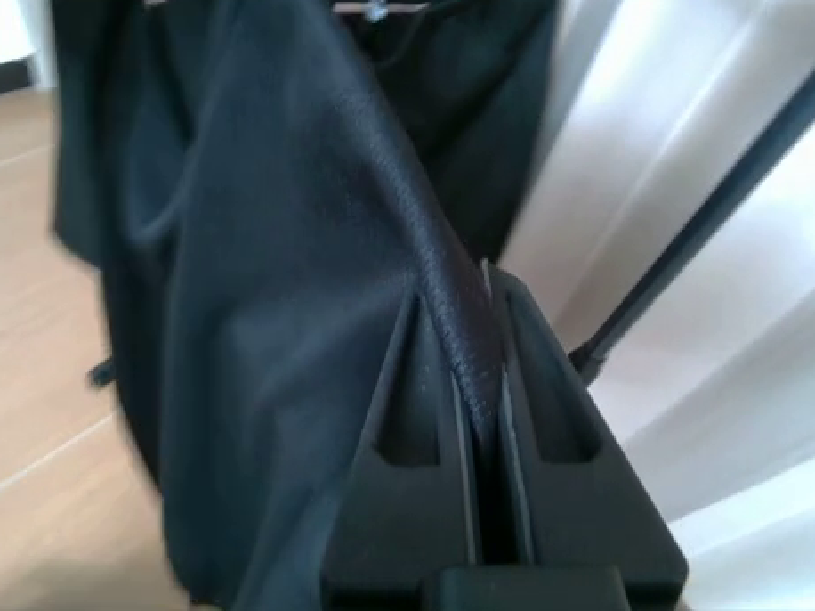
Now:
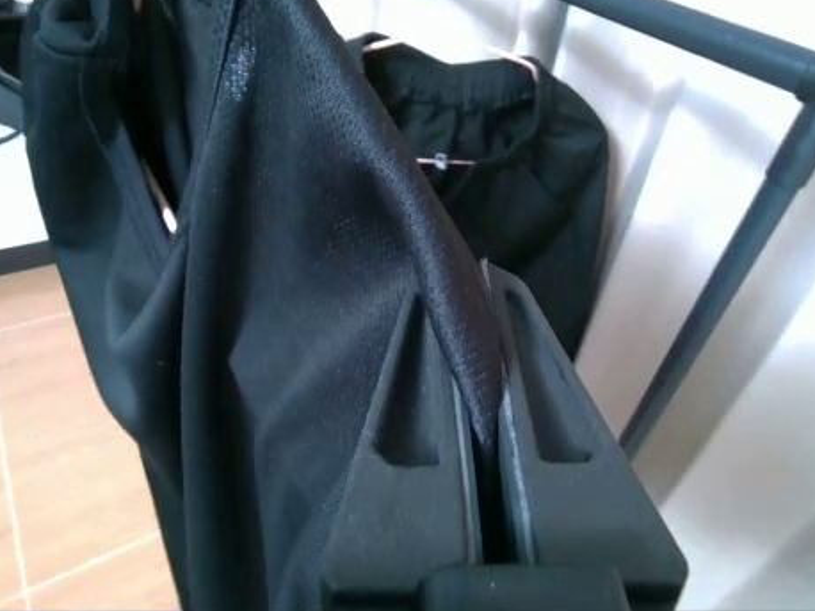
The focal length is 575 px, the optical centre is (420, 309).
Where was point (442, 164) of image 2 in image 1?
[381, 12]
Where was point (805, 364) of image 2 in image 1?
[754, 221]
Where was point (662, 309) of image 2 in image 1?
[608, 169]
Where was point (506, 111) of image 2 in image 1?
out of view
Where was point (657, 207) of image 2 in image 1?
[617, 59]
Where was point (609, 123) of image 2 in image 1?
out of view
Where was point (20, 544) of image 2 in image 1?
out of view
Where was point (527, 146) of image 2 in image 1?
out of view
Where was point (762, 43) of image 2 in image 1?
out of view
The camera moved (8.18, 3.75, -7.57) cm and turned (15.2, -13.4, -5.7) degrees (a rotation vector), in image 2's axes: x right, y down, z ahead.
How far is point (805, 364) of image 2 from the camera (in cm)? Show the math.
In image 1: (754, 221)
Lens distortion: small
Without the rotation = (754, 221) rotated by (-15.2, 13.4, 5.7) degrees = (969, 421)
Parallax in x = 969 - 805 = 164 px
Pixels from centre = 969 - 420 = 549 px
Depth = (focal length * move right - pixels from centre * move ahead) / parallax = (575 * 8.18 - 549 * (-7.57)) / 164 = (4703.5 - (-4155.93)) / 164 = 8859.43 / 164 = 54.0 cm
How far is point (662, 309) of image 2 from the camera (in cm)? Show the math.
In image 1: (608, 169)
Lens distortion: small
Without the rotation = (608, 169) rotated by (-15.2, 13.4, 5.7) degrees = (772, 346)
Parallax in x = 772 - 662 = 110 px
Pixels from centre = 772 - 420 = 352 px
Depth = (focal length * move right - pixels from centre * move ahead) / parallax = (575 * 8.18 - 352 * (-7.57)) / 110 = (4703.5 - (-2664.64)) / 110 = 7368.14 / 110 = 67.0 cm
